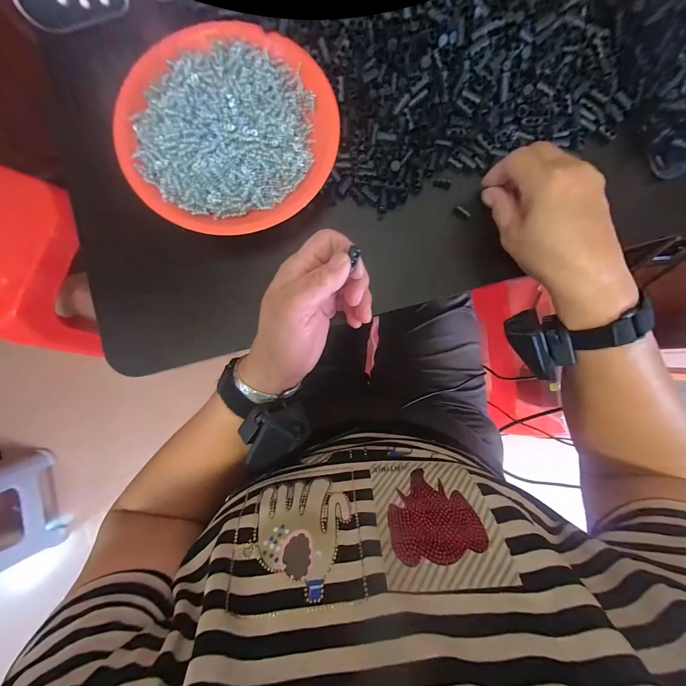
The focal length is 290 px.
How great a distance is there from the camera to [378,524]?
19.0cm

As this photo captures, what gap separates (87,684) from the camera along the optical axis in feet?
0.437

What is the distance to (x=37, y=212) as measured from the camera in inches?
23.86

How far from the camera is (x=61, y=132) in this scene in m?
0.654

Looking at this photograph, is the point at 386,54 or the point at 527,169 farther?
the point at 386,54

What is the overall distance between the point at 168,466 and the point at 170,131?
0.296 m

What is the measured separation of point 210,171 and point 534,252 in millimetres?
285

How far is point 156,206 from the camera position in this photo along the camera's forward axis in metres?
0.257

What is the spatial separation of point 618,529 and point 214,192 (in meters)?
0.430

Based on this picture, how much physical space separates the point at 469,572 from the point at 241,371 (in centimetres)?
19.9

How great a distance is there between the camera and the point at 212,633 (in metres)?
0.142

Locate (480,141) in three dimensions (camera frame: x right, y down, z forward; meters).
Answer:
(0.130, -0.190, 0.278)

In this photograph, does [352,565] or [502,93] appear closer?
[352,565]

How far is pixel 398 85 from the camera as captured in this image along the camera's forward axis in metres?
0.270

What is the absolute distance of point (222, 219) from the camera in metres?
0.269

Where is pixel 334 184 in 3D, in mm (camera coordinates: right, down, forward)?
(-8, -153, 283)

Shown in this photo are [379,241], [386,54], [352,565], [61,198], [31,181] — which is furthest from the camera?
[61,198]

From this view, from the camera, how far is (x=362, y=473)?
225mm

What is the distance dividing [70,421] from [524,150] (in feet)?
5.749

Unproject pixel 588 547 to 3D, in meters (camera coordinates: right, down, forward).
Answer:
(0.154, 0.128, 0.184)

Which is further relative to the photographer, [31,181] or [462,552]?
[31,181]

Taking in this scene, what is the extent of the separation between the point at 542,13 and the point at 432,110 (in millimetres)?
124

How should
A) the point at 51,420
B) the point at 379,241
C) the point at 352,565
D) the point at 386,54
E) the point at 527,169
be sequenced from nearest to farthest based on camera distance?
the point at 352,565 < the point at 527,169 < the point at 386,54 < the point at 379,241 < the point at 51,420
